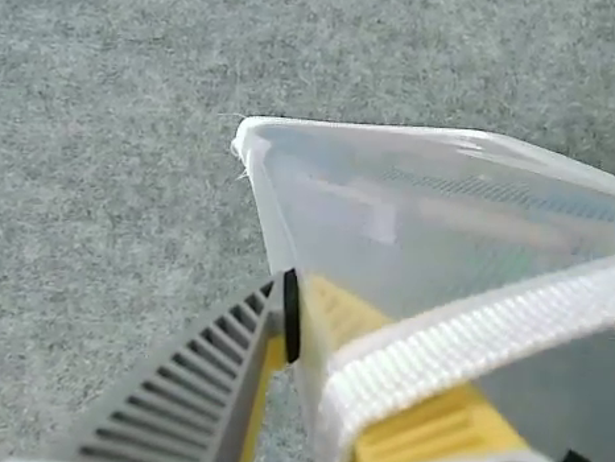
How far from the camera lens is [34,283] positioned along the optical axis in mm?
291

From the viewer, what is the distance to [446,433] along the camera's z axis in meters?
0.085

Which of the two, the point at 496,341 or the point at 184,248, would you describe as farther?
the point at 184,248

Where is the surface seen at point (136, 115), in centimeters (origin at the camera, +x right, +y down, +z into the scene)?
(-8.7, -5.9, 30.5)

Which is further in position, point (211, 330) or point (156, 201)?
point (156, 201)

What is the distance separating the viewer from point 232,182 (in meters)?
0.300

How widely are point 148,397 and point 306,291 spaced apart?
4.2cm

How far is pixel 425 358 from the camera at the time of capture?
3.65 inches

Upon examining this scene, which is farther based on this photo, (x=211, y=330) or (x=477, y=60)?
(x=477, y=60)

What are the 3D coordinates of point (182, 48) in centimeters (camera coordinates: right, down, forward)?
(-6.5, -9.6, 31.2)

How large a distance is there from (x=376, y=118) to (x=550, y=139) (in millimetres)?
91

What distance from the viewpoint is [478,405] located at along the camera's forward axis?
0.293ft

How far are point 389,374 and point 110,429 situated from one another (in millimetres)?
40

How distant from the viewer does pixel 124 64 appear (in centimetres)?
31.0

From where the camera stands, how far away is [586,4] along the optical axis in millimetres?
320

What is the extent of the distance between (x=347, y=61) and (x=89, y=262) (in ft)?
0.540

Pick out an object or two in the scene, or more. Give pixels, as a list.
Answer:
- pouch [471,243]

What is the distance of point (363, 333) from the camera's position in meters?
0.103
